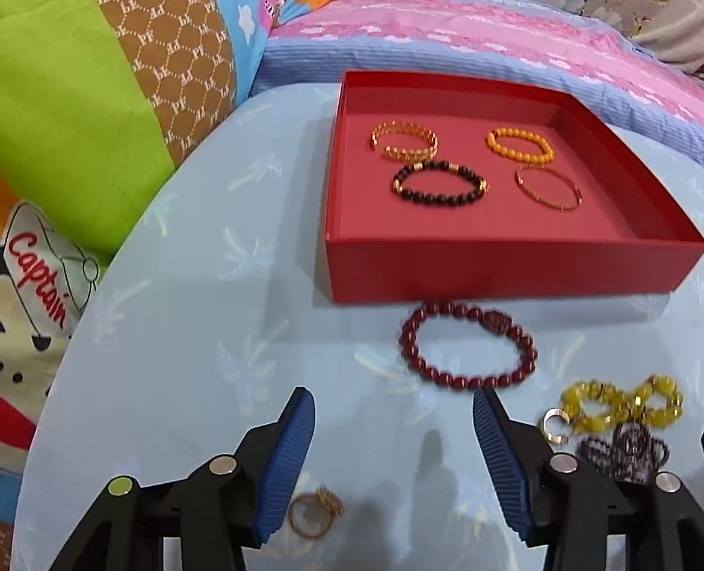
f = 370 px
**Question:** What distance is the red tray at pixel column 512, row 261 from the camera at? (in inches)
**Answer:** 6.6

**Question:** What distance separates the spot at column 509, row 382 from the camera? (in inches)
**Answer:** 6.4

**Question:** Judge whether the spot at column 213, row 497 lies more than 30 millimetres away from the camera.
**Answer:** Yes.

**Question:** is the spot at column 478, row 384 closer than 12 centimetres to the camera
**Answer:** No.

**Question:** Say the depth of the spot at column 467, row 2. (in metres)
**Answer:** 0.746

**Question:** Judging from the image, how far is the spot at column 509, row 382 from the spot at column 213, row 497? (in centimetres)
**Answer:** 14.4

